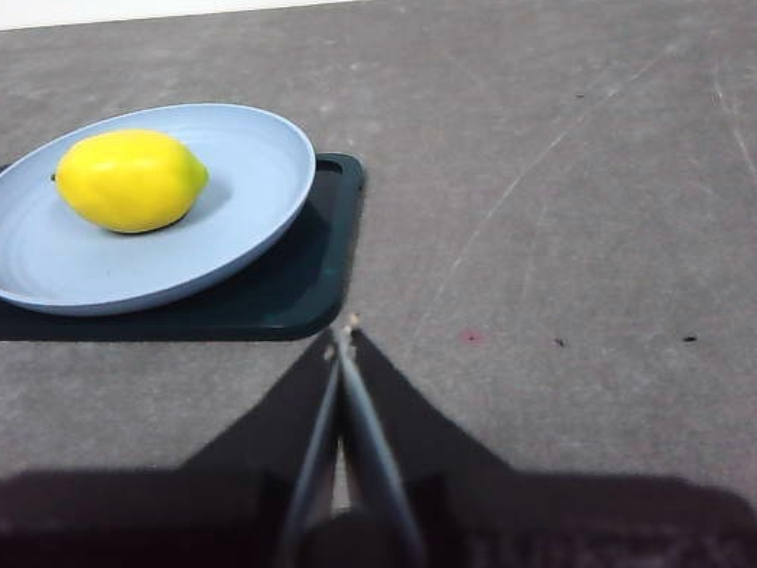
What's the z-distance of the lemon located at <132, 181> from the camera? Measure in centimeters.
34.0 centimeters.
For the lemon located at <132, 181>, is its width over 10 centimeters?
No.
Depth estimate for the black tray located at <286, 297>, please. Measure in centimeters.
31.4 centimeters.
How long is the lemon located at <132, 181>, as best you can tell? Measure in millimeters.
79 millimeters.
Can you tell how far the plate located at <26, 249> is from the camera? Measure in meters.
0.367 meters.
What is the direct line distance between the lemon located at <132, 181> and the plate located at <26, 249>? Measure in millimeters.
81 millimeters.
